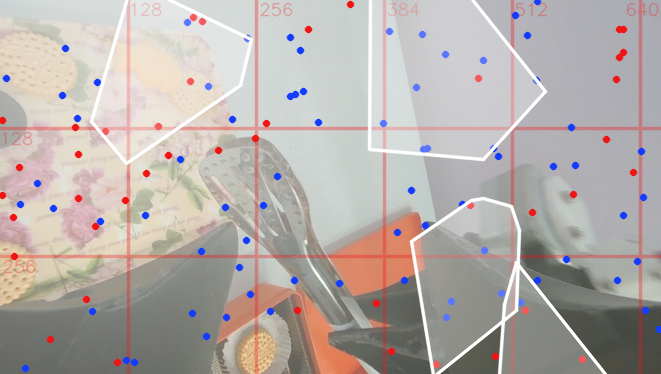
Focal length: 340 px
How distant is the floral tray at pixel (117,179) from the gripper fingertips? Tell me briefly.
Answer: approx 0.246 meters
